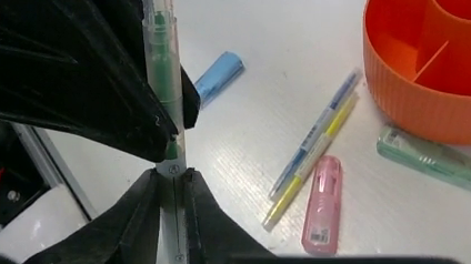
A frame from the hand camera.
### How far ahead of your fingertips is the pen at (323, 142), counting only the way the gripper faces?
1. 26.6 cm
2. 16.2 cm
2

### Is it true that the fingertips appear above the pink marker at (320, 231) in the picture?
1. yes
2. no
1

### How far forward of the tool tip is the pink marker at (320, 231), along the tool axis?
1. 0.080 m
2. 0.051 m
1

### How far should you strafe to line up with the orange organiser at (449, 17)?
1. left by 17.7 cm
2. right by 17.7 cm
2

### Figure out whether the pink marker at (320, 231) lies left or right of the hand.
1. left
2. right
2

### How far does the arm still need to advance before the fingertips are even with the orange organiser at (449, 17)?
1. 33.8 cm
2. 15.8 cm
2

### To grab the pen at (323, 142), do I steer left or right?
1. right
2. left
1

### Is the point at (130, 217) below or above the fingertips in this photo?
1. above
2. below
2

